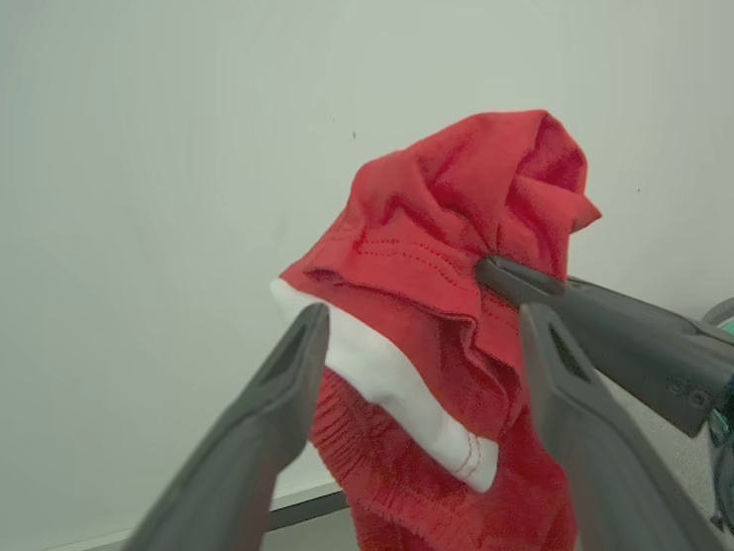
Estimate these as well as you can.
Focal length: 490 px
what is distance of pixel x=167, y=231 to the camera
Roughly is fine. Pixel x=167, y=231 sits 557 mm from the camera.
how about pixel x=436, y=109, is it farther than 1100 mm from the camera
Answer yes or no. no
Checking: how far is pixel x=232, y=254 from my camera right now? Roughly is fine. From the lens, pixel x=232, y=254 is about 590 mm away.
Am I right that pixel x=364, y=479 is closer to the camera than pixel x=49, y=458, or not? Answer yes or no. yes
